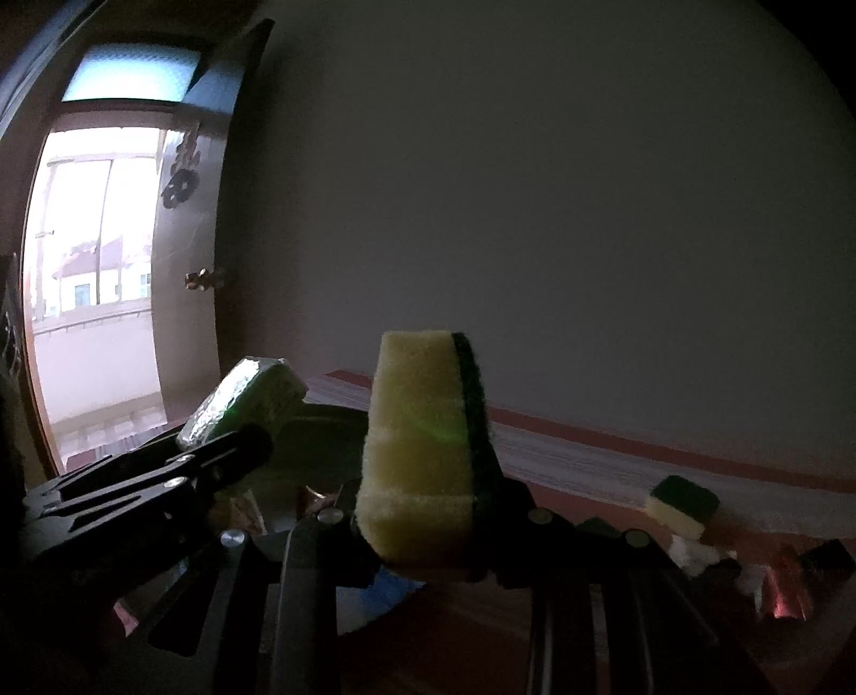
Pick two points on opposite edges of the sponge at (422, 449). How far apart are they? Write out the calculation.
Real size ≈ 3.5 cm
Opposite edges: (364, 442), (495, 459)
Apparent size = sqrt((495 - 364)^2 + (459 - 442)^2) = 132 px
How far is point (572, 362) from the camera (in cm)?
44.9
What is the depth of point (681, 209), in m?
0.309
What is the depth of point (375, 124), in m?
0.525
